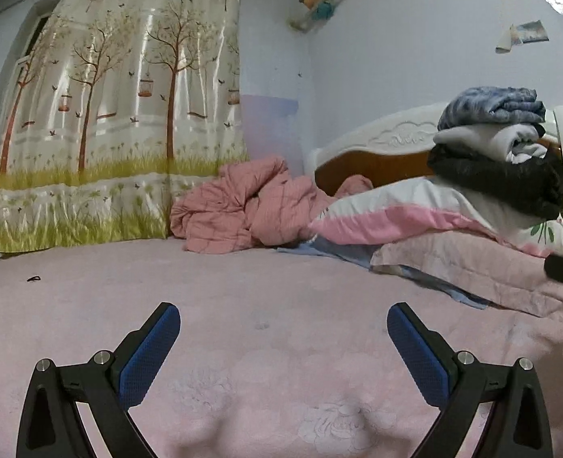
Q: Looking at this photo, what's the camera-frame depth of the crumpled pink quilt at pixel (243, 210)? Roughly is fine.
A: roughly 99 centimetres
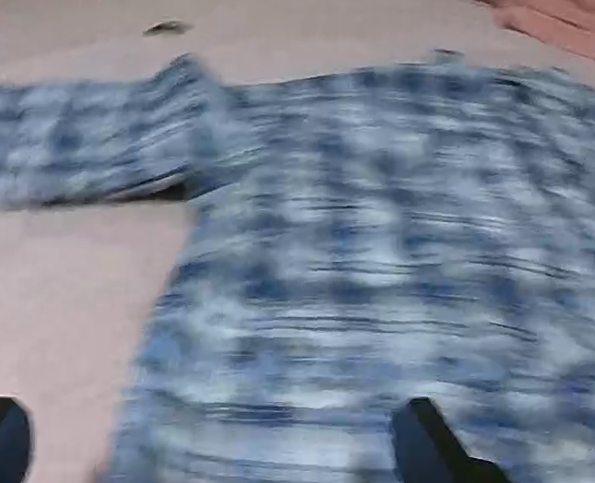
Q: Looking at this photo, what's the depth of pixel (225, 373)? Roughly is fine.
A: roughly 21 centimetres
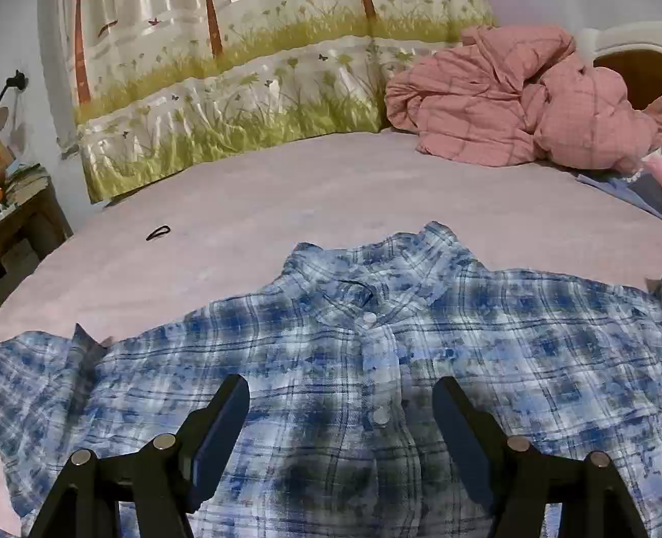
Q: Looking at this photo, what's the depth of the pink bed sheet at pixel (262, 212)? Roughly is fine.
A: roughly 53 centimetres
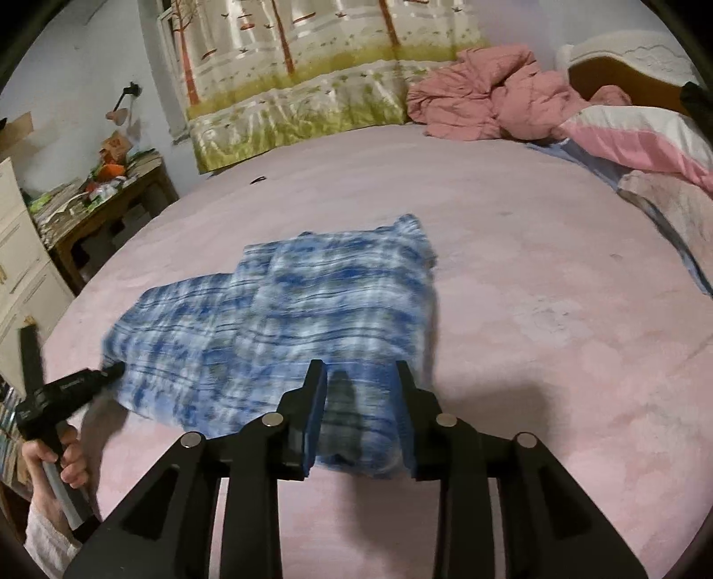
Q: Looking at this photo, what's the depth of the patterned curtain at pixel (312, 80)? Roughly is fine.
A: roughly 99 centimetres
